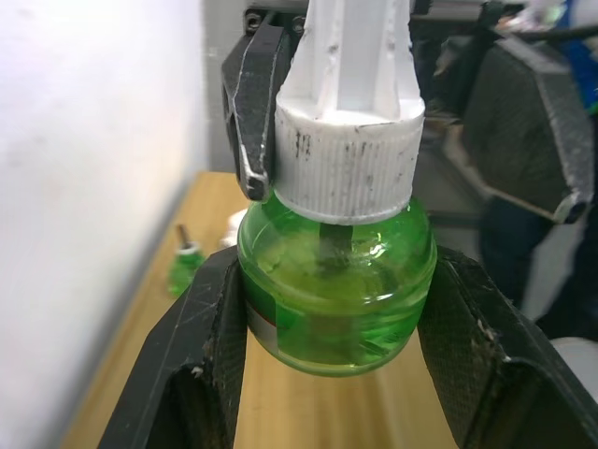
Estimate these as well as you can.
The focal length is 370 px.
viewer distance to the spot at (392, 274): 2.6 inches.
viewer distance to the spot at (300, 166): 2.4 inches.
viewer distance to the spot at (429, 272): 2.8 inches.
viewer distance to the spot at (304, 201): 2.4 inches.
